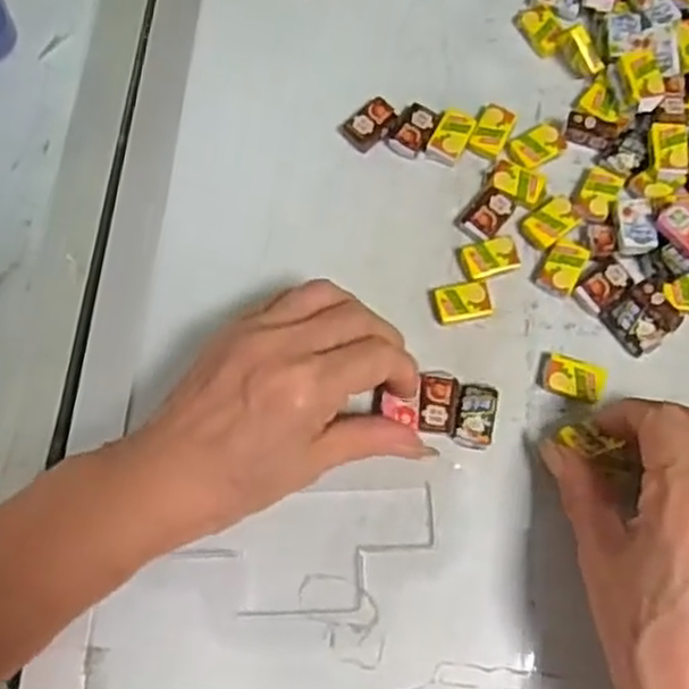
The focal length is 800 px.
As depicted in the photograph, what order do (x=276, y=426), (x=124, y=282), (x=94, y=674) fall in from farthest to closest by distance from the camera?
(x=124, y=282), (x=94, y=674), (x=276, y=426)

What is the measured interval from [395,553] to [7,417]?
0.607ft

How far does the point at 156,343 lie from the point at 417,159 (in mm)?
155

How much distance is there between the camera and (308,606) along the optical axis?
0.344 m

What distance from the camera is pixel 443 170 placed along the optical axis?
39.1 centimetres

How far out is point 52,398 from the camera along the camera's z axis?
0.369 m

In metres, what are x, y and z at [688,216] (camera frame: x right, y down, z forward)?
(0.157, -0.059, 0.358)

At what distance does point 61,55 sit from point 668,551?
371 millimetres

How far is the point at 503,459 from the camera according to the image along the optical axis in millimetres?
358

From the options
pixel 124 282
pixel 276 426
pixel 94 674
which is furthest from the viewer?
pixel 124 282

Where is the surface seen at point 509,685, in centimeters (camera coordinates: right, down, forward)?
(6.7, 13.9, 33.2)

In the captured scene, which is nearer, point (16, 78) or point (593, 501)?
point (593, 501)

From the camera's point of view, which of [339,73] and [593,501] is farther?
[339,73]

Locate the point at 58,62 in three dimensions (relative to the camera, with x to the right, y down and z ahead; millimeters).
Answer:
(-150, -148, 415)

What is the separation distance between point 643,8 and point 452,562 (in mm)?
290

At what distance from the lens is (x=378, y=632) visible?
341 mm

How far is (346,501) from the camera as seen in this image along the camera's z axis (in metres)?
0.352

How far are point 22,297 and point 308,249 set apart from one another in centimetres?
13.8

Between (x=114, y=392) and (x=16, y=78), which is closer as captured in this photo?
(x=114, y=392)

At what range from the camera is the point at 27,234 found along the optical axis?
390 mm

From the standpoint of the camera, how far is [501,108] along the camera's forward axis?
0.390 metres

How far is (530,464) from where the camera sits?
357 millimetres

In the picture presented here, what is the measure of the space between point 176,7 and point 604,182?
0.794ft
